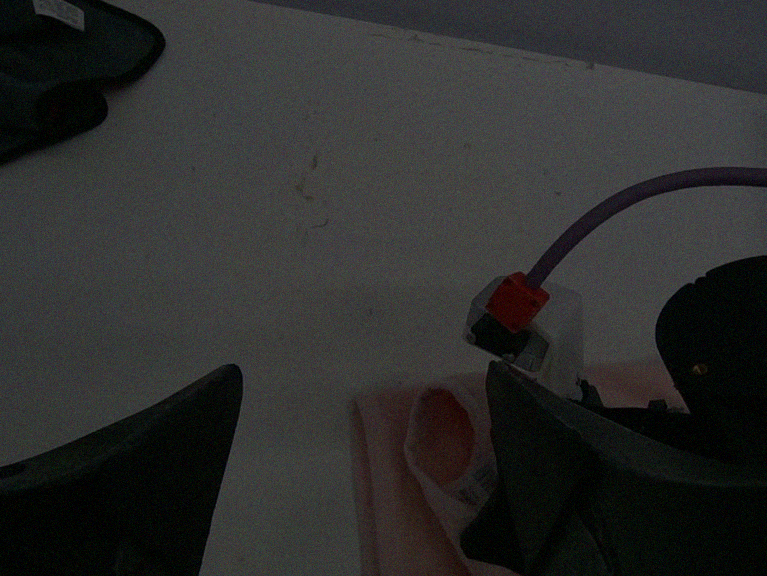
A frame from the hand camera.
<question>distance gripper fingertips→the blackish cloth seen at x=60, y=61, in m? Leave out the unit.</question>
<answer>0.440</answer>
